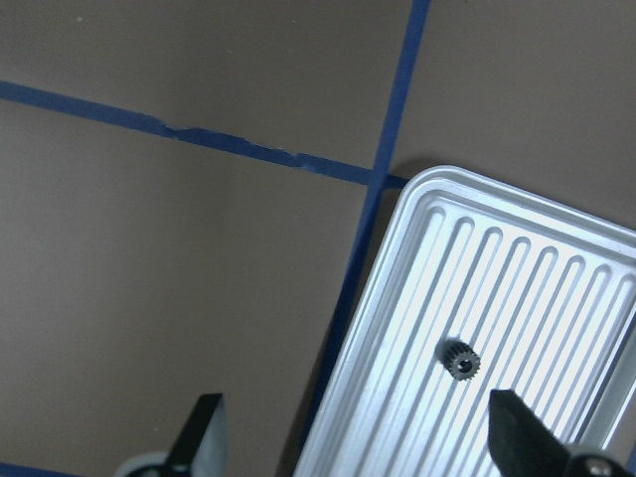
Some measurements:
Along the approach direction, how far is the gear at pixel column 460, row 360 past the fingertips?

Still 127 mm.

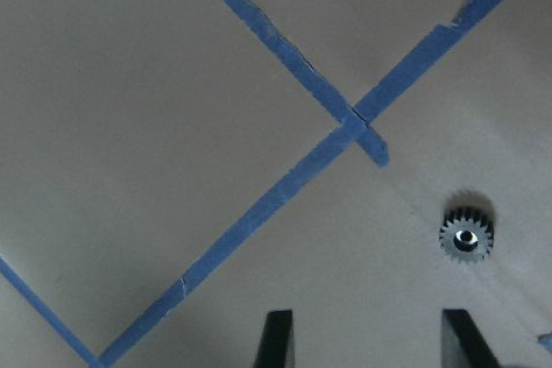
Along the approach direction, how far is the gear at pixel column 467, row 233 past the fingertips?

Still 71 mm.

